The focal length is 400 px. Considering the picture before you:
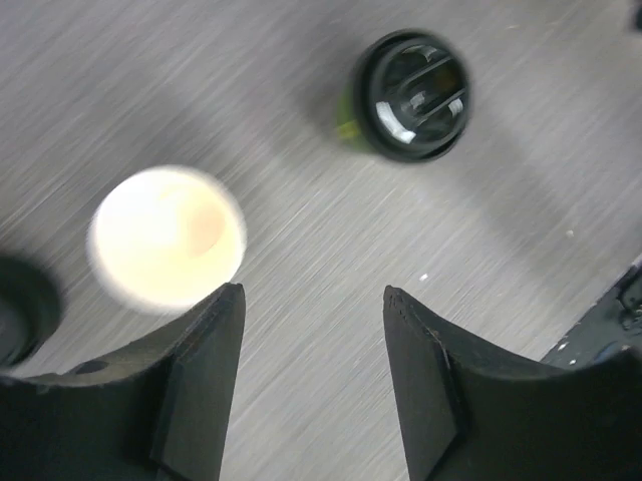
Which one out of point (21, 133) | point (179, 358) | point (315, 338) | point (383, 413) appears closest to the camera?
point (179, 358)

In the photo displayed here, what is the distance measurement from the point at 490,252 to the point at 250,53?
0.31 meters

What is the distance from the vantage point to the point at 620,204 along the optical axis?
0.46 metres

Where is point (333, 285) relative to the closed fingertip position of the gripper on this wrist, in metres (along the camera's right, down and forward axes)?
(0.015, 0.023, 0.238)

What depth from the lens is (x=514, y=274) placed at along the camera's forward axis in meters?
0.44

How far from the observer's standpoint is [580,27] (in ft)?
1.33

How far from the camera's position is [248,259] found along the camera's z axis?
363mm

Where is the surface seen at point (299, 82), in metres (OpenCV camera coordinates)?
(-0.020, -0.142, 0.348)

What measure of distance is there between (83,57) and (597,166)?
0.52 meters

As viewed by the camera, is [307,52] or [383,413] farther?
[383,413]

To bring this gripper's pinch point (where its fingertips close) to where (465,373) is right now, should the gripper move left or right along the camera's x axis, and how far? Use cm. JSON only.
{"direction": "right", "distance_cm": 2.7}

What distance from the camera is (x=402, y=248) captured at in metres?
0.40

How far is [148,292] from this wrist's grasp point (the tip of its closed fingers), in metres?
0.14

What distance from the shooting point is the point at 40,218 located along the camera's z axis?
317 mm

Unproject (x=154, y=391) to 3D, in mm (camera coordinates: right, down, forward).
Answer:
(-28, 25, 66)

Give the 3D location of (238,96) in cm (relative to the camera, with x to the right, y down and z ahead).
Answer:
(-7.2, -12.6, 33.8)

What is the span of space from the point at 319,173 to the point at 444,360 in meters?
0.30

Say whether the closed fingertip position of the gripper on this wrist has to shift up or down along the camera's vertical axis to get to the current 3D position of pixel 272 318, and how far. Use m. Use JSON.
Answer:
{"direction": "down", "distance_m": 0.054}

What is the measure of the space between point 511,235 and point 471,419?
0.41m

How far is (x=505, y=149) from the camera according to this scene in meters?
0.41

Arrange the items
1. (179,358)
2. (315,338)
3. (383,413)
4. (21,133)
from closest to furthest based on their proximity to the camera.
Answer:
1. (179,358)
2. (21,133)
3. (315,338)
4. (383,413)

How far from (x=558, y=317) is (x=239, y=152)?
1.338 ft

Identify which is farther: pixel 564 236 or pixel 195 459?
pixel 564 236

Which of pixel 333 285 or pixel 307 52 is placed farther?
pixel 333 285

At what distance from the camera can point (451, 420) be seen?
0.234 feet

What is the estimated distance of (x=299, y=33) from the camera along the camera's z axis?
341 mm

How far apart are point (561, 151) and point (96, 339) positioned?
1.644 feet
